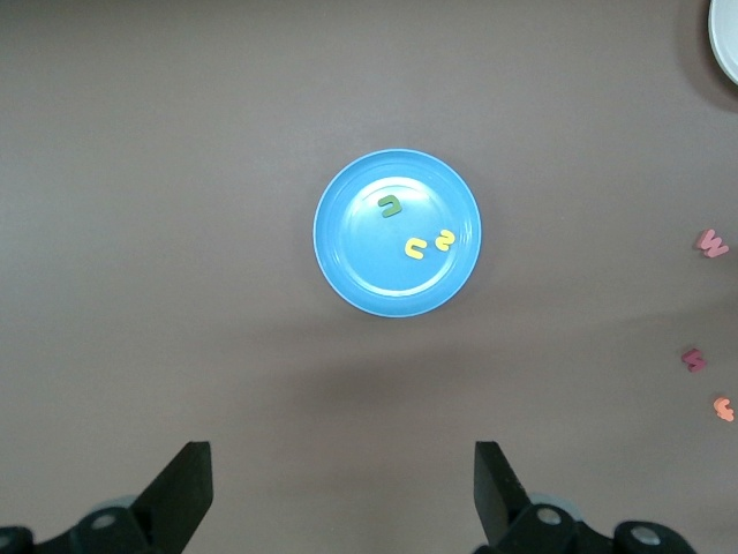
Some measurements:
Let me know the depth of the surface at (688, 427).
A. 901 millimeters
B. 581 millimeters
B.

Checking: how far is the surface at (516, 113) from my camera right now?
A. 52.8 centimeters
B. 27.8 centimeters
A.

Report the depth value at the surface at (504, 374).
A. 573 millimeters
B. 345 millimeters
A.

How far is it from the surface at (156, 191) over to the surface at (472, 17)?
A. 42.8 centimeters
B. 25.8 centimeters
A.

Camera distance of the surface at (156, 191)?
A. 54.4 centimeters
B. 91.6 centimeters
A.

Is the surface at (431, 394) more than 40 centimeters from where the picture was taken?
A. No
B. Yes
B.

